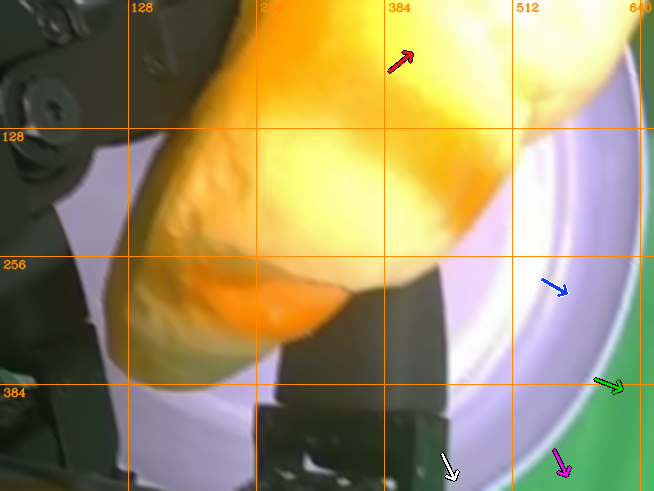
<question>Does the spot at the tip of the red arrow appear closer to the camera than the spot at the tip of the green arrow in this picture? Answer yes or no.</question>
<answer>yes</answer>
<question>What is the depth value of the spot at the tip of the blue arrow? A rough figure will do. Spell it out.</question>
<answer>two hundred sixty-four millimetres</answer>
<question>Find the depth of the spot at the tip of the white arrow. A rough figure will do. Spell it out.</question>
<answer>two hundred forty-three millimetres</answer>
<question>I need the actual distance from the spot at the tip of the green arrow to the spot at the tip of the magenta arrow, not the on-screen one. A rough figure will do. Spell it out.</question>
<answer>thirty-five millimetres</answer>
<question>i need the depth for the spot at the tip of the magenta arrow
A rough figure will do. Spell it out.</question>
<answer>two hundred eighty-one millimetres</answer>
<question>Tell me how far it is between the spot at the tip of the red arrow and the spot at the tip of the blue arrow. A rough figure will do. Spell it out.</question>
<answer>one hundred eighty-one millimetres</answer>
